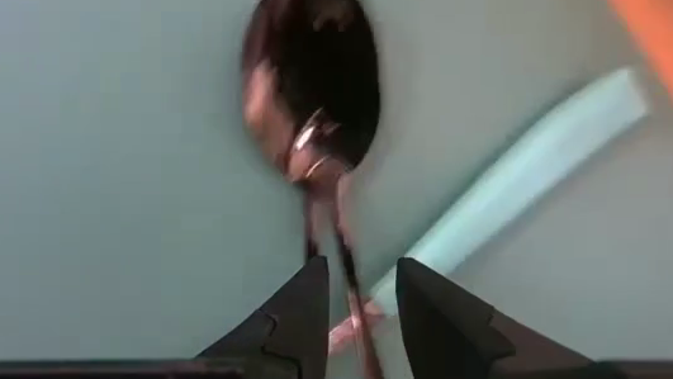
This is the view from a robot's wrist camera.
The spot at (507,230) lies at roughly 15.6 centimeters from the camera.
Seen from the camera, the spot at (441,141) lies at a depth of 14.5 centimeters.
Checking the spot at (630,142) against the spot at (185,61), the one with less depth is the spot at (185,61).
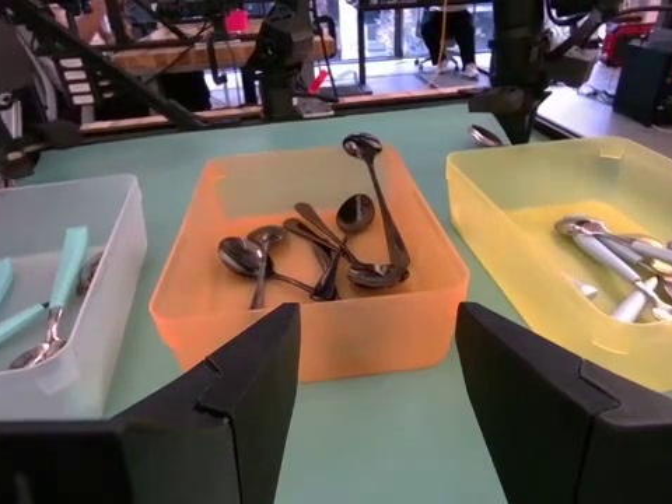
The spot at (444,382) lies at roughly 29.6 centimeters from the camera.
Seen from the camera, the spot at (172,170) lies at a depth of 66.0 centimeters.
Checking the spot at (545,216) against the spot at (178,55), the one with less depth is the spot at (545,216).
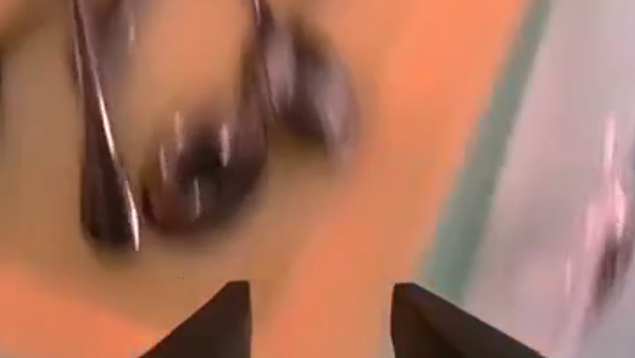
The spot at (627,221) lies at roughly 29.3 centimeters from the camera.
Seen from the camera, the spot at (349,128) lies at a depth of 23.4 centimeters.
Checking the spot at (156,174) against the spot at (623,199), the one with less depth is the spot at (156,174).
